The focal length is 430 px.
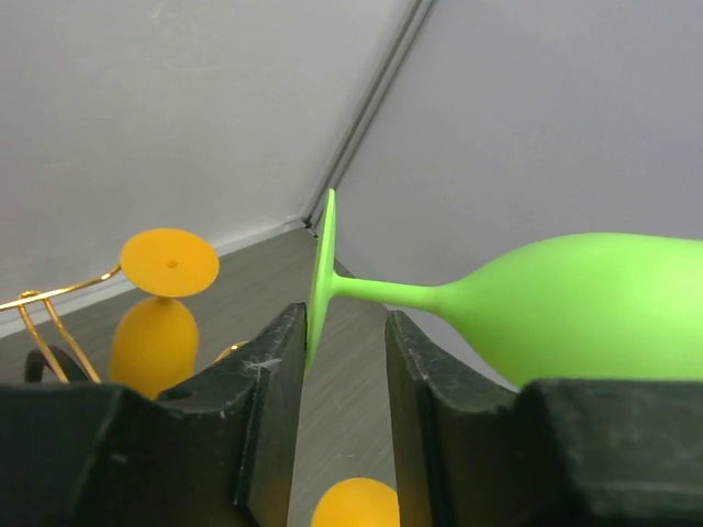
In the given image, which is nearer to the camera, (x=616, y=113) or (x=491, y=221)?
(x=616, y=113)

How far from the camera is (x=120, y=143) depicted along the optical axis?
470 mm

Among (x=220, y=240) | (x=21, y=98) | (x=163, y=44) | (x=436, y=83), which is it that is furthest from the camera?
(x=220, y=240)

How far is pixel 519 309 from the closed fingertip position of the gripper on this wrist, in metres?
0.063

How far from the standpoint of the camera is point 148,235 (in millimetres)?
358

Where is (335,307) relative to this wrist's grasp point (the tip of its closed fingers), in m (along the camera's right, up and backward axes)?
(-0.027, -0.059, -0.627)

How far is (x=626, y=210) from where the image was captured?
0.608 metres

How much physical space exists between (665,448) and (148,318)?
0.405 metres

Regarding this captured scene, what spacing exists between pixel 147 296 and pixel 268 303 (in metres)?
0.184

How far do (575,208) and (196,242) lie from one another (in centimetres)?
55.2

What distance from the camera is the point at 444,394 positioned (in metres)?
0.074

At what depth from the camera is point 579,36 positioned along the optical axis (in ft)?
1.883

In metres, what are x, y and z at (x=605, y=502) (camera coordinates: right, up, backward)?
(0.018, -0.016, -0.029)

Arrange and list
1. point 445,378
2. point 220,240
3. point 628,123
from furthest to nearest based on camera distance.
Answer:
1. point 220,240
2. point 628,123
3. point 445,378

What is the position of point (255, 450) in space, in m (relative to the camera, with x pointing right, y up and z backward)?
(-0.015, -0.029, -0.067)

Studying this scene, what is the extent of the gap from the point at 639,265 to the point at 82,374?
28.7 centimetres

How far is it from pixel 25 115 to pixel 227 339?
0.369 metres

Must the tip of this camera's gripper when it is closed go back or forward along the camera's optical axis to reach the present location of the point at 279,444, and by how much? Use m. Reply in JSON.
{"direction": "back", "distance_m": 0.059}

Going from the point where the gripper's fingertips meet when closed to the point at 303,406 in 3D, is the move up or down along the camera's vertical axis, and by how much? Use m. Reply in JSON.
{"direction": "down", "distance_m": 0.185}

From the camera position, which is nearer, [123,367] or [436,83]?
[123,367]

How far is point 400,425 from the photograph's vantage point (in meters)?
0.100

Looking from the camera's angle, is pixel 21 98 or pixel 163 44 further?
pixel 163 44

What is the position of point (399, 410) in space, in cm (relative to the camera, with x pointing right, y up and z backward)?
(1.1, -3.4, -10.2)

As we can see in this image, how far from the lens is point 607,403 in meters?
0.034

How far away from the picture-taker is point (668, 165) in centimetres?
56.2

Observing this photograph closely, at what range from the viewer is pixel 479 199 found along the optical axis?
728 millimetres

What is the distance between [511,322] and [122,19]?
1.387 ft
